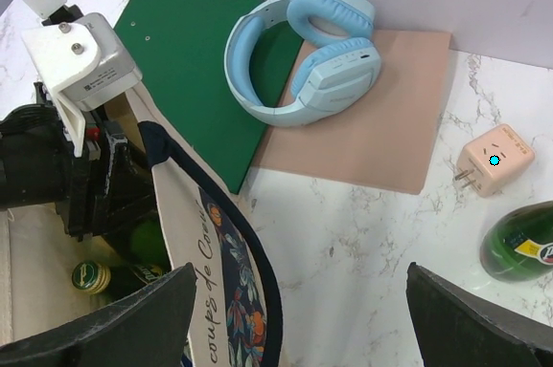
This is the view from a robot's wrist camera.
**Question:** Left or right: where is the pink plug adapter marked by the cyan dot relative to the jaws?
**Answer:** right

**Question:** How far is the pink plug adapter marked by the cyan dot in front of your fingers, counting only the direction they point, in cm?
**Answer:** 24.3 centimeters

